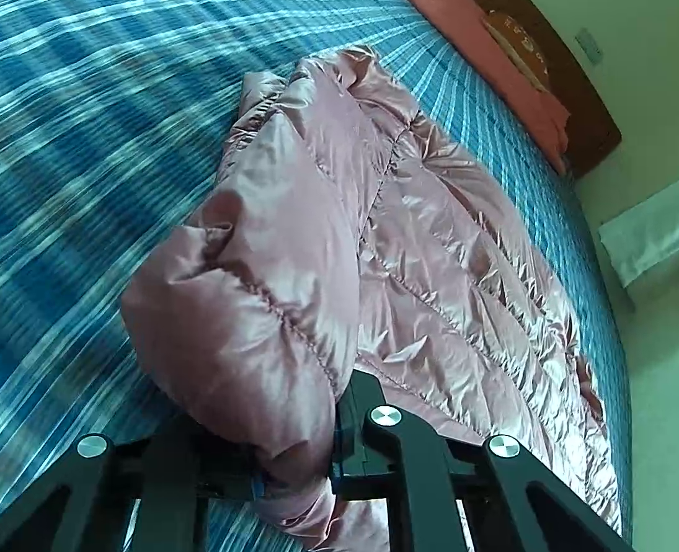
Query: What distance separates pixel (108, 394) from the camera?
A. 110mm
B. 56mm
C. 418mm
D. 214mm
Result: A
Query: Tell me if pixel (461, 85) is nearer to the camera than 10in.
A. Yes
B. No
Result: B
